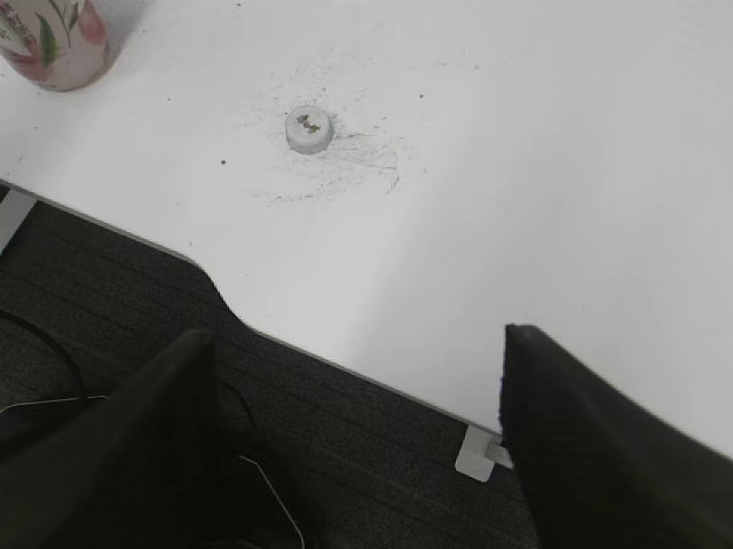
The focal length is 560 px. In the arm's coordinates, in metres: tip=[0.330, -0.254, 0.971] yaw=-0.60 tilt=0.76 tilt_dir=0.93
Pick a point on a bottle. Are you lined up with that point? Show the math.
Bottle: pixel (52, 39)
Where the gripper would land if it went straight down: (337, 436)
Gap right in the image ≈ -0.175 m
Gap up in the image ≈ 0.217 m
Image right, in the arm's axes = (cos(yaw), sin(yaw)) = (cos(-0.60), sin(-0.60)) = (0.825, -0.565)
Image up, in the arm's axes = (-sin(yaw), cos(yaw)) = (0.565, 0.825)
Move = gap right × image right + gap up × image up = -0.175 × (0.825, -0.565) + 0.217 × (0.565, 0.825) = (-0.022, 0.278) m
Target = tip + move = (0.330, -0.254) + (-0.022, 0.278) = (0.308, 0.024) m
Length of the move = √((-0.022)² + 0.278²) = 0.279 m
Lined up (within 0.02 m)? 0.279 ≥ 0.02, so no
